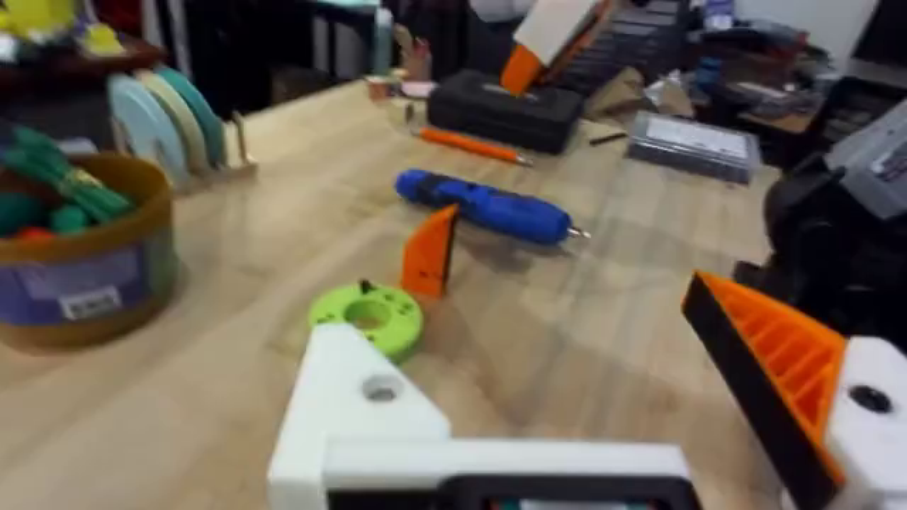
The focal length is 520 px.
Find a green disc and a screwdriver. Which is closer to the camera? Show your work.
Green disc: pixel (376, 306), depth ≈ 42.2 cm
Screwdriver: pixel (515, 214), depth ≈ 54.6 cm
Depths: 42.2 < 54.6
Answer: green disc
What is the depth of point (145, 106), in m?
0.510
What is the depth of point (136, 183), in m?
0.435
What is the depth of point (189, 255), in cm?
47.5
